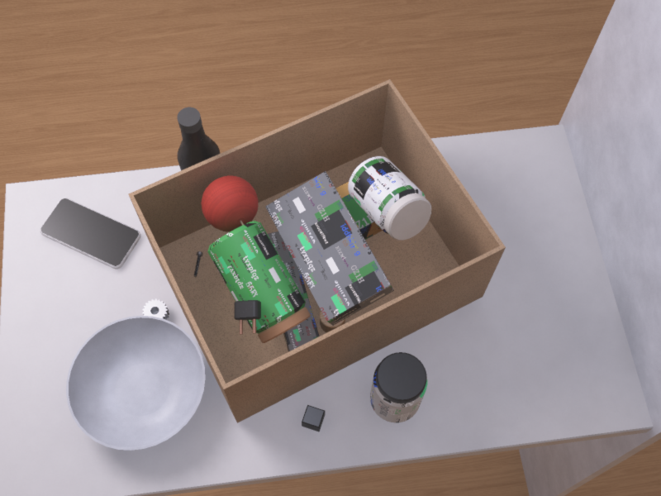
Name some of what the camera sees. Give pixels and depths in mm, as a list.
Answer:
- box [329,249]: 1108 mm
- jar [398,387]: 1043 mm

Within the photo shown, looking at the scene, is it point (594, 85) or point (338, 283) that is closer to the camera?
point (338, 283)

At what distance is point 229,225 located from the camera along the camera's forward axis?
3.645 ft

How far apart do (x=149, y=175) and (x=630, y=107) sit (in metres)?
0.717

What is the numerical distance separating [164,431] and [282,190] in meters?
0.408

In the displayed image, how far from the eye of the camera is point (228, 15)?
2378 mm

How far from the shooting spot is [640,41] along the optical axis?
1041 mm

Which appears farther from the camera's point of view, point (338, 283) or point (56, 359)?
point (56, 359)

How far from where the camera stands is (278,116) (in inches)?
87.78

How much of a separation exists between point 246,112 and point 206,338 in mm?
1165

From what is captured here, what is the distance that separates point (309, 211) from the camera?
1.127 metres

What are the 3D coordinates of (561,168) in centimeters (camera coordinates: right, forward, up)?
(36.8, 131.0, 12.7)

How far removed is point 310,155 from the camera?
123.1 cm

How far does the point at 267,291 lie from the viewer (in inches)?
42.07

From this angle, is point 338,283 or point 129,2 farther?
point 129,2

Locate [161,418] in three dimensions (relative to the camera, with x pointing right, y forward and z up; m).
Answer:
(-0.232, 1.129, -0.234)

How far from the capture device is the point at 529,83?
2281mm

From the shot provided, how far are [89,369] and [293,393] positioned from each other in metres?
0.285
